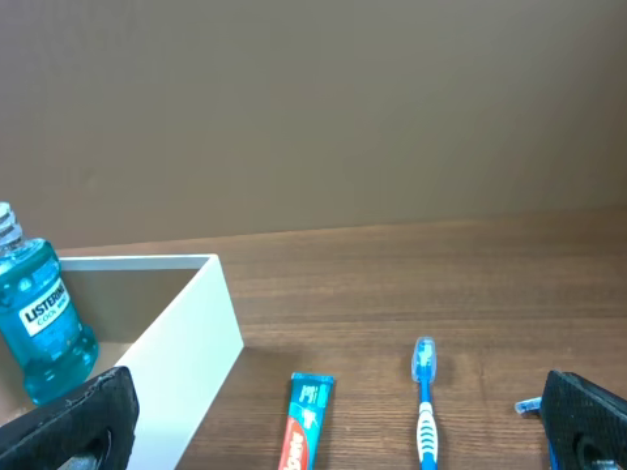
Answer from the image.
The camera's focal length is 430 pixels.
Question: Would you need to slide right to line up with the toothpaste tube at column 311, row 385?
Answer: no

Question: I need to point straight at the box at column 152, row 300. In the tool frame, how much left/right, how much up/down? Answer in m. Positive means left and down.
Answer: [0.183, 0.145]

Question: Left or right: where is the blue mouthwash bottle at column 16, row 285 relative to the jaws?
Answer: left

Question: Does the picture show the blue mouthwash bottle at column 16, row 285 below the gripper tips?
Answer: no

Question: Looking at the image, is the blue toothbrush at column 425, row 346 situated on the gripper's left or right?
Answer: right

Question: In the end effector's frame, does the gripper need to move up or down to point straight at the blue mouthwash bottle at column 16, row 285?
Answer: down

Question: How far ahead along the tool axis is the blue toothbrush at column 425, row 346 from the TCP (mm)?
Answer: 203

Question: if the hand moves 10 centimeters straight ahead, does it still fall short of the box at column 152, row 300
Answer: yes

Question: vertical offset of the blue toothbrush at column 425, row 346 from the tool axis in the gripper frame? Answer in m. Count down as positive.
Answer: 0.155

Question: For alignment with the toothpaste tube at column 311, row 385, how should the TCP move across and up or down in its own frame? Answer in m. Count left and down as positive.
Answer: [0.032, 0.178]

